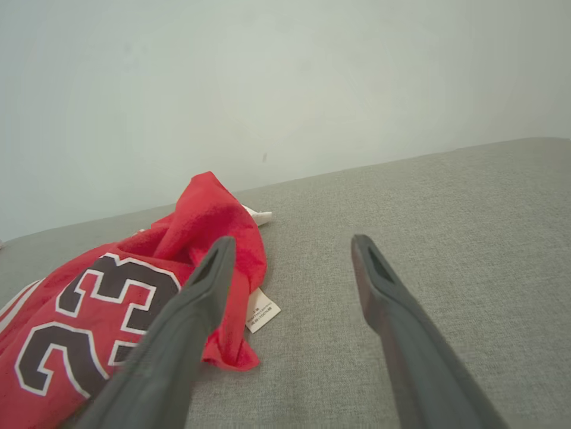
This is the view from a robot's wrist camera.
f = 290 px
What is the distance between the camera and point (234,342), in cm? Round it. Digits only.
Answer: 18
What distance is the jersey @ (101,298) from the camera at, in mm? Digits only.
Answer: 186
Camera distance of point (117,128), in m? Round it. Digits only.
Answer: 0.62
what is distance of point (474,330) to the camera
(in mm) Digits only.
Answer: 162
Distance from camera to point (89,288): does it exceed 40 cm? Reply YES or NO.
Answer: NO
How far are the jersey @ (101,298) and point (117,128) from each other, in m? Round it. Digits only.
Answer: 0.53
